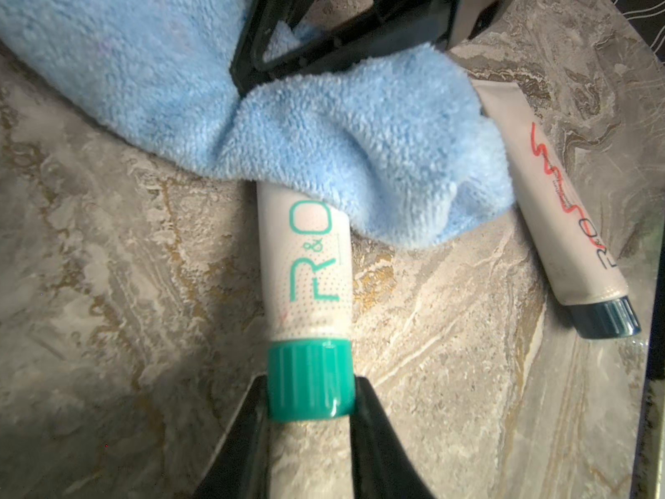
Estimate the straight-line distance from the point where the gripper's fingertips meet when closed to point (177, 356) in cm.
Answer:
5.4

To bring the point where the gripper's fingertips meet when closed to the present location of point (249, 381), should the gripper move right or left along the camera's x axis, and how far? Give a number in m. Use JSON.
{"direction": "left", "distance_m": 0.028}

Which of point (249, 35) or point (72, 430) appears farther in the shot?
point (249, 35)

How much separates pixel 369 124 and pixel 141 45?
0.277 feet

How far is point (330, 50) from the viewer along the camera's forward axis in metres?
0.097

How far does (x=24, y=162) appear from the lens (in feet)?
0.311

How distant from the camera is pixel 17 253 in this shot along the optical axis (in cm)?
9.0

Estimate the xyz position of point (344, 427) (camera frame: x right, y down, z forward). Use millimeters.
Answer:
(5, 70, 121)

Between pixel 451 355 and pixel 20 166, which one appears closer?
pixel 20 166

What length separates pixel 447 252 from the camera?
16.2 cm

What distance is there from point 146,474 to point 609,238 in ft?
1.041

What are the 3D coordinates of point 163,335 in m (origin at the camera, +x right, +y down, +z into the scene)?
(-0.063, 0.030, 0.102)

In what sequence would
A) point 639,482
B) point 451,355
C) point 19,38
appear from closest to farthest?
point 19,38
point 451,355
point 639,482

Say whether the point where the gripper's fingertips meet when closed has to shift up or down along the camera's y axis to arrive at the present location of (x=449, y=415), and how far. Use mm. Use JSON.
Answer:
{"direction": "down", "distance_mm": 28}

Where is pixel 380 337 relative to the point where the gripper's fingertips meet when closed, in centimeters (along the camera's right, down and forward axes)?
(2.8, -0.9, 3.9)

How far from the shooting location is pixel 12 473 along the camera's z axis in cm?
8.1

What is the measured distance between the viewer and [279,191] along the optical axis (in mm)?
98

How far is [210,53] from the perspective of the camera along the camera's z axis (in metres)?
0.111

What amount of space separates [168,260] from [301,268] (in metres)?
0.058

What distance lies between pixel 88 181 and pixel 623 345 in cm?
32.3

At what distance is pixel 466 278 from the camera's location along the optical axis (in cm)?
16.4

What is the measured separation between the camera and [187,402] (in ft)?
0.331

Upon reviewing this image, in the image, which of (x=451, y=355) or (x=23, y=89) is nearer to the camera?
(x=23, y=89)

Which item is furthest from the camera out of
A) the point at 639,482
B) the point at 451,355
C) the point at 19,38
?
the point at 639,482

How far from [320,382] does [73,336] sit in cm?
8.7

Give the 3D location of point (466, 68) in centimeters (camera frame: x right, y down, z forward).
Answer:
(9.7, -12.3, 20.5)
